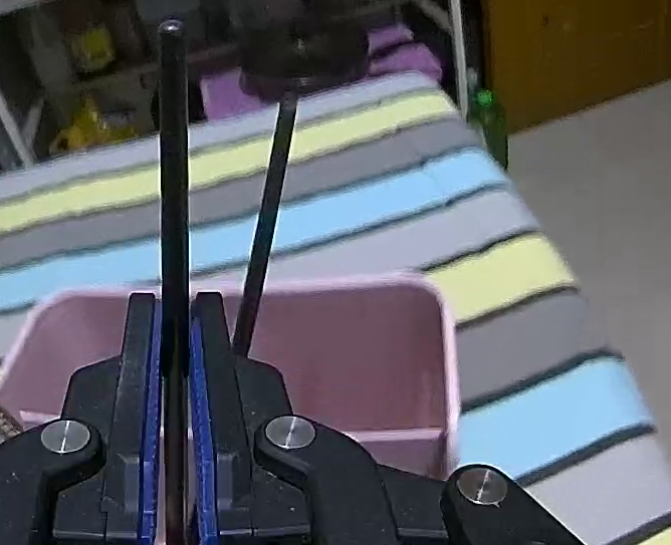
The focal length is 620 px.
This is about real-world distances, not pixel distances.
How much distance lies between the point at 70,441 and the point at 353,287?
5.37 inches

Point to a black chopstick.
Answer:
(173, 168)

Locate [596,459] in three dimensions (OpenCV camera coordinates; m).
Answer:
(0.132, 0.094, 0.276)

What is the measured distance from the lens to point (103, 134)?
4.850 feet

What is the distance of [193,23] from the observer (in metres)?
1.386

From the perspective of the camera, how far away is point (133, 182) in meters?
0.503

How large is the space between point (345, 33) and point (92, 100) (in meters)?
0.687

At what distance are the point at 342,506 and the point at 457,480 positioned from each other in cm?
1.6

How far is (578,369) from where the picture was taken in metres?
0.313

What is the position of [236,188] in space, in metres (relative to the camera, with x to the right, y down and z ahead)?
(-0.078, -0.066, 0.480)

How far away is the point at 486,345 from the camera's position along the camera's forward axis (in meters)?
0.337

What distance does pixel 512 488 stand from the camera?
0.253 feet

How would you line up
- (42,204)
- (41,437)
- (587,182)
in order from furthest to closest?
(587,182), (42,204), (41,437)

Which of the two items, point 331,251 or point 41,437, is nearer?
point 41,437

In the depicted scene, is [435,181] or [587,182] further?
[587,182]

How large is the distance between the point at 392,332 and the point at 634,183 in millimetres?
1442

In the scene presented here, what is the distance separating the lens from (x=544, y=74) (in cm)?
152.1

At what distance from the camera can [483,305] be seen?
0.358 meters
